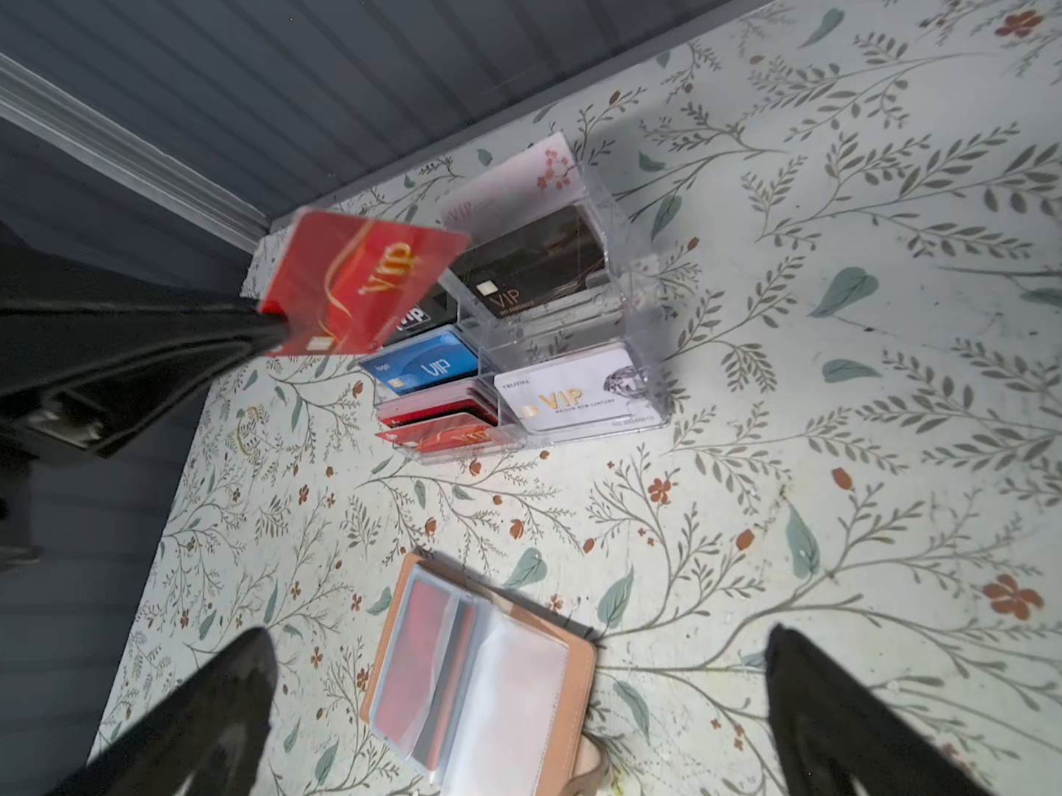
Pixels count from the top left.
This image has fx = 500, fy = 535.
Q1. Does the red credit card seen at (359,268) fail to be nearer the lens than the black card seen at (541,262)?
A1. no

Q2. If the column index for the red credit card seen at (359,268) were accidentally copied from the black card seen at (541,262), would it be too small or too large, with columns numbered left to right?
A2. too large

Q3. To line the red credit card seen at (359,268) up vertically with the black card seen at (541,262) in the picture, must the red credit card seen at (359,268) slide to the right?
A3. yes

